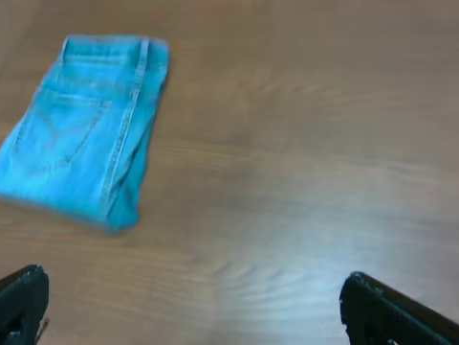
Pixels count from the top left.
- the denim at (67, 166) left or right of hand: Left.
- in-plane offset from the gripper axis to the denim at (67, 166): 0.18 m left and 0.11 m down.
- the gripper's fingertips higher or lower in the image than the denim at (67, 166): Lower.
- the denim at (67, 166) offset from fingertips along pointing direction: 0.32 m.
